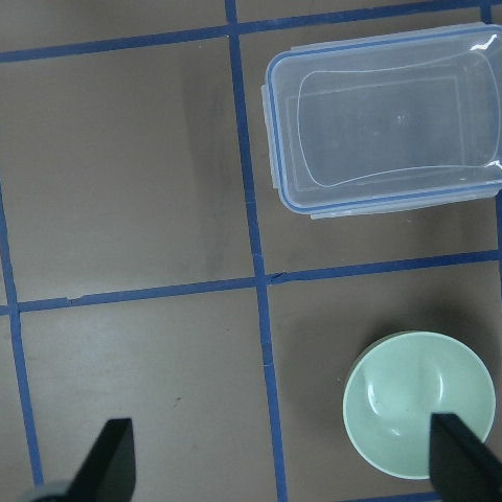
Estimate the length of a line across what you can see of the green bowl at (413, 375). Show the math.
True span ≈ 13.6 cm
Edge pixels: (352, 441), (479, 358)
Span in the image = √((479 − 352)² + (441 − 358)²) = 152 px
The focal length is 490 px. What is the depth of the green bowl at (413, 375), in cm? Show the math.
Distance from the camera = focal length × true span / span in the image = 490 × 13.6 / 152 = 43.8 cm
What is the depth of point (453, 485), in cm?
12.8
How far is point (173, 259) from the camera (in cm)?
47.5
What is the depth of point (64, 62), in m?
0.460
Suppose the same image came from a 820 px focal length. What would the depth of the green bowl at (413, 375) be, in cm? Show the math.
Distance from the camera = focal length × true span / span in the image = 820 × 13.6 / 152 = 73.4 cm
